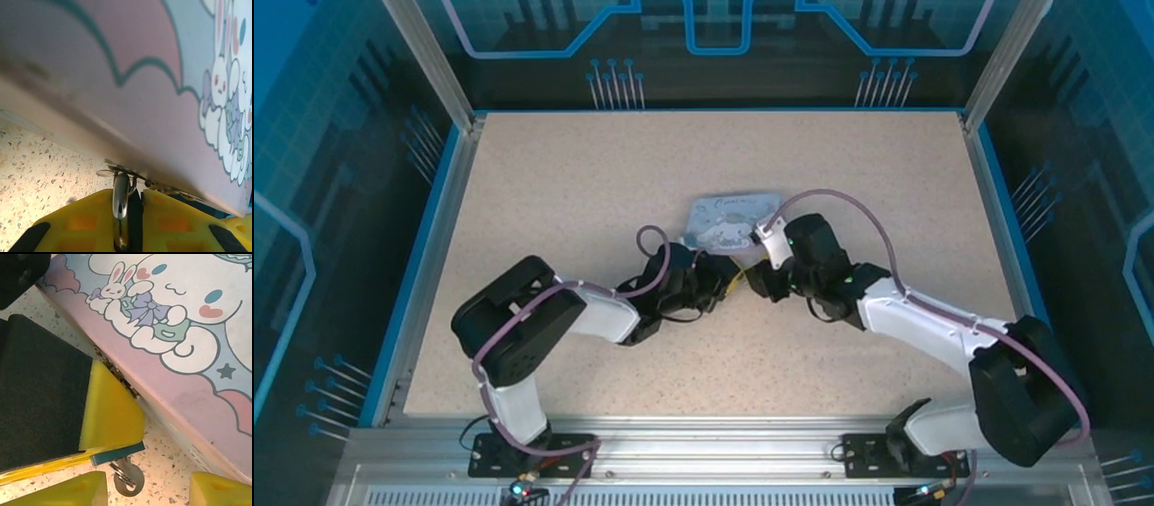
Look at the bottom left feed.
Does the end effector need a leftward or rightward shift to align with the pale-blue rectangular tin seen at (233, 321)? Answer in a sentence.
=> Compared with the jaws, the pale-blue rectangular tin seen at (233, 321) is off to the right.
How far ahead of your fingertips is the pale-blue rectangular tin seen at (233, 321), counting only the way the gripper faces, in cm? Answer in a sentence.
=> Looking down the gripper's axis, the fingertips are behind the pale-blue rectangular tin seen at (233, 321) by 4.1 centimetres.
